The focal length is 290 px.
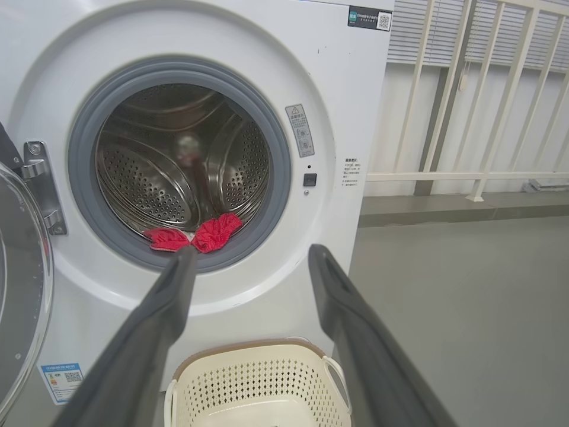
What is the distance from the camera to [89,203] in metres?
0.407

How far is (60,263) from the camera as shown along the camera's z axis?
16.28 inches

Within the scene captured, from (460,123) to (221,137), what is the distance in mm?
1531

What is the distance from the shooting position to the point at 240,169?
82.4 cm

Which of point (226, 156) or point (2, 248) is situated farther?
point (226, 156)

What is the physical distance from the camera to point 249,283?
0.539 m

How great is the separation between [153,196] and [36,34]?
0.515m

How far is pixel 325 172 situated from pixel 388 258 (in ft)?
2.869

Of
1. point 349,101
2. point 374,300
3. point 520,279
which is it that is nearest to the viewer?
point 349,101

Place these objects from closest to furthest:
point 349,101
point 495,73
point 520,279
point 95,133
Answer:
point 95,133 → point 349,101 → point 520,279 → point 495,73

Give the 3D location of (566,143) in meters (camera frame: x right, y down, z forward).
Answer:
(1.705, -0.426, 1.866)

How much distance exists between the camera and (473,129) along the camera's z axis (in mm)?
1731

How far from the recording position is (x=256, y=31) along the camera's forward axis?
390 millimetres

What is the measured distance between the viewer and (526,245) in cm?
144.1

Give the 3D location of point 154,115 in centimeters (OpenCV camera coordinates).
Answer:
(-32.8, -24.7, 70.9)

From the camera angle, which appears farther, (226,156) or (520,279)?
(520,279)

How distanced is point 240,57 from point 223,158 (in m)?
0.405

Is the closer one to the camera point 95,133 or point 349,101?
point 95,133

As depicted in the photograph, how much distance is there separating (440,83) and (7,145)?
189.7 cm

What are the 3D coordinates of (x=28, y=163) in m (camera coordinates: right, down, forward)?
(-0.353, -0.071, 0.360)

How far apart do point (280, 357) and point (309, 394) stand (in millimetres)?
99

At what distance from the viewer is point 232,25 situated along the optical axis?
38.2 centimetres

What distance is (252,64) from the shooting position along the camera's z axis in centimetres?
41.0
